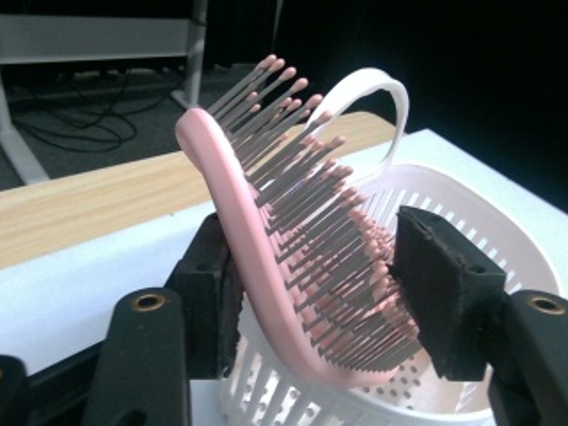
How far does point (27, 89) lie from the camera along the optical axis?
5.341ft

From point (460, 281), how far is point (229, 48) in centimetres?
234.1

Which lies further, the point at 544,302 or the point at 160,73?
the point at 160,73

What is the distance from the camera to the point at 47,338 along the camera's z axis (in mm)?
201

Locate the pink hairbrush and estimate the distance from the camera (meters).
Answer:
(267, 258), 0.077 meters

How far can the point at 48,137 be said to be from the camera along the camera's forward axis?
4.699 feet

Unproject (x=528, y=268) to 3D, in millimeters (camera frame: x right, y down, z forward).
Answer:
(121, 28, 189)

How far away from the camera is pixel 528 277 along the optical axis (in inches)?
7.37

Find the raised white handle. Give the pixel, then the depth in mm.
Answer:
(362,80), 148 mm

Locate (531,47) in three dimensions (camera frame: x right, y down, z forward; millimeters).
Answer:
(670, -449, 1028)

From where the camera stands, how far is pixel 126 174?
34.6 cm

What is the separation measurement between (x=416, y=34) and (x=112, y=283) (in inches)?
51.95

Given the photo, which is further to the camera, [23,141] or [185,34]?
[185,34]

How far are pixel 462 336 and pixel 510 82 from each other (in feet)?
4.090

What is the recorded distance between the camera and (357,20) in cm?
133.9

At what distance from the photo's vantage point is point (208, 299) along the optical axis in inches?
2.85

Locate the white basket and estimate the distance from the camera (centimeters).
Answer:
(481, 217), 21.6 centimeters

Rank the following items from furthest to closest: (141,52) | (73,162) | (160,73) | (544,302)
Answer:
(160,73) > (141,52) > (73,162) > (544,302)

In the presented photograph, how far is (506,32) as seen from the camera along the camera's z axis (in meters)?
1.068

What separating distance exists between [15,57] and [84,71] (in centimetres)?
52.6
